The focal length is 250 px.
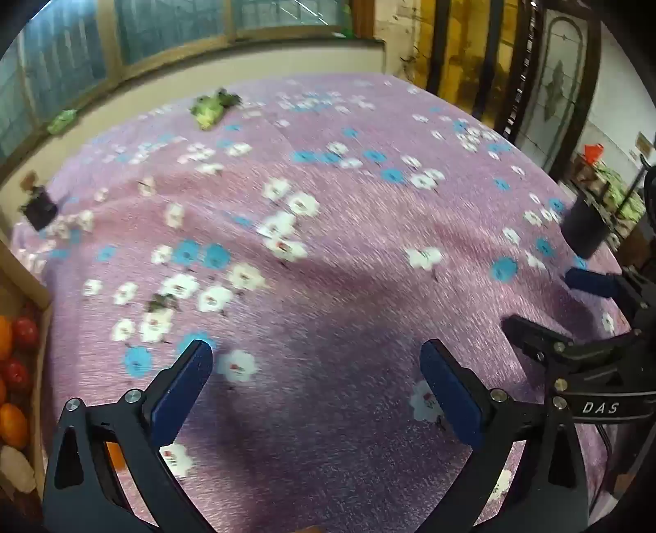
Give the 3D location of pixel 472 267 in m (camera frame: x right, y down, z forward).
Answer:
(0.100, -0.001, 0.139)

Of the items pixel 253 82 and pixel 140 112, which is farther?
pixel 140 112

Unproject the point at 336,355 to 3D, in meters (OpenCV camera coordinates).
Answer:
(0.011, 0.044, 0.124)

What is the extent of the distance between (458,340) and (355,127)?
0.272 m

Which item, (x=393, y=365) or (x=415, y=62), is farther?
(x=415, y=62)

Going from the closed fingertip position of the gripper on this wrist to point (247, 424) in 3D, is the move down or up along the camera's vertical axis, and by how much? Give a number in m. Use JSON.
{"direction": "down", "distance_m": 0.040}

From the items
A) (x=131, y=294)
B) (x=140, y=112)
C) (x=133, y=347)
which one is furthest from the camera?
(x=140, y=112)

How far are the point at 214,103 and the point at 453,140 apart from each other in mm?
362

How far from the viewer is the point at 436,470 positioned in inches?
3.34

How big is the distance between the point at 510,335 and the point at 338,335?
0.107m

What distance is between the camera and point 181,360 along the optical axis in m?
0.085

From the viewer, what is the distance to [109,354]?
0.116 meters

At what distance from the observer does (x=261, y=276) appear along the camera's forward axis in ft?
0.494

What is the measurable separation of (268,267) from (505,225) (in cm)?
21.2

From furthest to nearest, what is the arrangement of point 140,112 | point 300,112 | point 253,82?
point 140,112 → point 253,82 → point 300,112

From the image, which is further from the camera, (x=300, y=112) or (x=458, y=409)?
(x=300, y=112)

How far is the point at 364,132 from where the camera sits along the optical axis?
0.899 feet

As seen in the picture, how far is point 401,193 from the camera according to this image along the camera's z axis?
0.548ft

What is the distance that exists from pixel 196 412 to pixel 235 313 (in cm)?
6.1

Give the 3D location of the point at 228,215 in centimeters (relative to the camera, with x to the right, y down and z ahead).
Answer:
(-5.7, -3.5, 15.7)

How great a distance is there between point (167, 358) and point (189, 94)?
1296 millimetres

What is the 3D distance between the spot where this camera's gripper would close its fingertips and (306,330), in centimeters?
0.5

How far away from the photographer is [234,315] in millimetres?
136

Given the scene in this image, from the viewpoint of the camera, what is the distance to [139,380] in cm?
10.9

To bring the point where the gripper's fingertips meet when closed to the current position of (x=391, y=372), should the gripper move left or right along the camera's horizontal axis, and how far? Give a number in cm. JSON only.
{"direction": "right", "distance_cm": 3.9}

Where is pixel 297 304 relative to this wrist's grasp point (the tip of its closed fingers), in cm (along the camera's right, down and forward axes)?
(-1.0, -1.5, 1.0)

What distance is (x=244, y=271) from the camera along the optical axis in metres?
0.153
